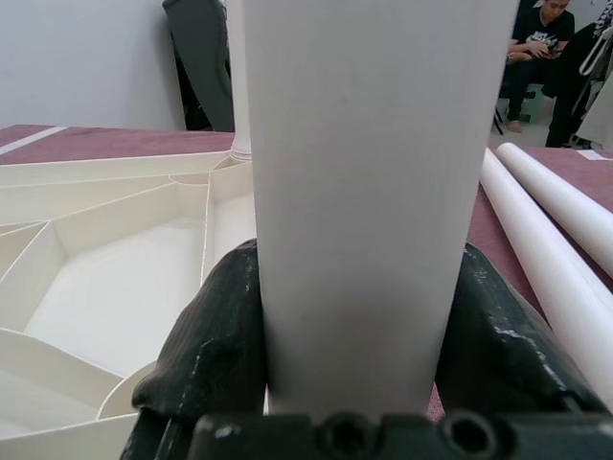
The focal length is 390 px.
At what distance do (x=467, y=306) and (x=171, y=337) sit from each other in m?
0.049

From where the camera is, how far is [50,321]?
0.228m

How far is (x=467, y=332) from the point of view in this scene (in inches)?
2.50

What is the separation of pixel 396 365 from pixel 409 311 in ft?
0.038

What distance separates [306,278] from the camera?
0.197 ft

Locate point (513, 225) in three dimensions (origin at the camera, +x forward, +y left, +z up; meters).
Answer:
(0.316, -0.168, -0.002)

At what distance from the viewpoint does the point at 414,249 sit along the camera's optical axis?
5.7 cm

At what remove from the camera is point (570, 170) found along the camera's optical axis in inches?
18.84

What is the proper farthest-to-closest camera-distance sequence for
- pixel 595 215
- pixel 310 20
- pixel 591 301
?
pixel 595 215 → pixel 591 301 → pixel 310 20

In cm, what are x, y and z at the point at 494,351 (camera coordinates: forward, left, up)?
(5.9, -2.8, -2.0)

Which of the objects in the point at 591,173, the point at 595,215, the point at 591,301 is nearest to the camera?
the point at 591,301

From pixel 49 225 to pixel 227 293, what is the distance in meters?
0.267

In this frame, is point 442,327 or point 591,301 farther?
point 591,301

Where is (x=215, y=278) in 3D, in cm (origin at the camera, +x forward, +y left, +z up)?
(7.2, 1.7, -1.0)

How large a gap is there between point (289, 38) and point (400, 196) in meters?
0.026

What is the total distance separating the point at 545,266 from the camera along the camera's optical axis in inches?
10.01

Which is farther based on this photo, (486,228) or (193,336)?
(486,228)

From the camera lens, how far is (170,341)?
62mm

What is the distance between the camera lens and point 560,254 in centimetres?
25.1

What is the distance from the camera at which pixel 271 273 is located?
63 millimetres

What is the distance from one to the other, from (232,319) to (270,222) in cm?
1.7

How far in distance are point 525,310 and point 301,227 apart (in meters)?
0.038

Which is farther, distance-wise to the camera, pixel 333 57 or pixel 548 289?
pixel 548 289
